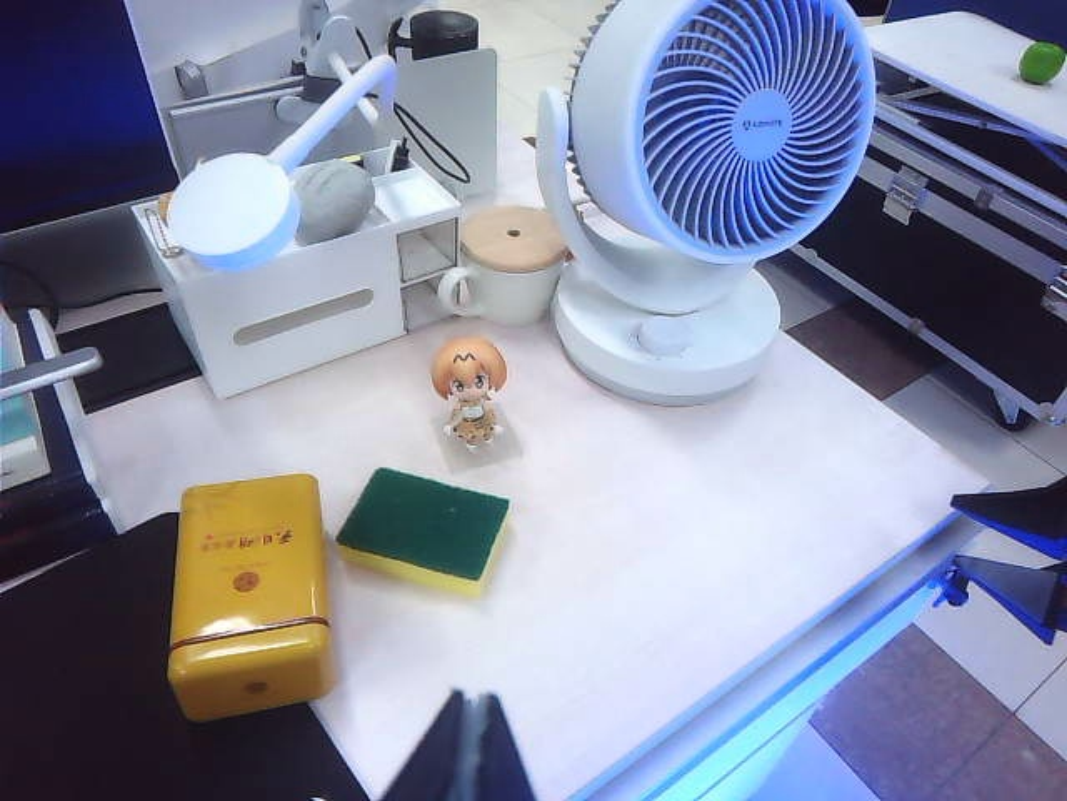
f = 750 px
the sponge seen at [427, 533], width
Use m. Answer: Probably around 0.071m.
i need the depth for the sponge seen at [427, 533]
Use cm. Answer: 52.0cm, roughly.
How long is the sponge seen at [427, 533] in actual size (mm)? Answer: Maybe 105mm.
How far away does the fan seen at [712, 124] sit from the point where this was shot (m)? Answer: Close to 0.513m.
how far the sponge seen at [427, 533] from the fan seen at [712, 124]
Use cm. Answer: roughly 33.9cm
